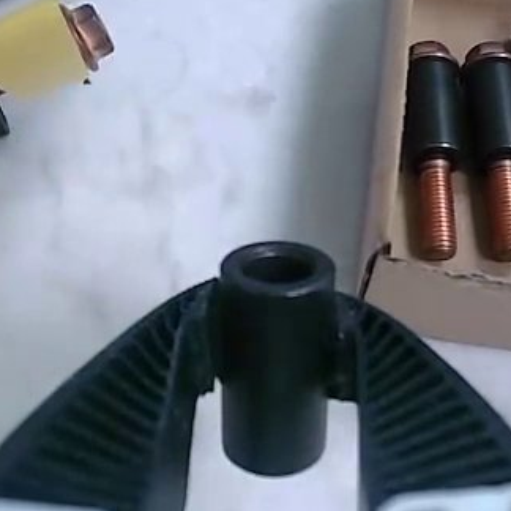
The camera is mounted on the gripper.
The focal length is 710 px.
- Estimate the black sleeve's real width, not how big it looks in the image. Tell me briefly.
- Looks like 2.2 cm.
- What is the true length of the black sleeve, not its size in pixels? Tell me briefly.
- It measures roughly 4.2 cm.
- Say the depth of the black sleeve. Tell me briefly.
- 11.7 cm or so.
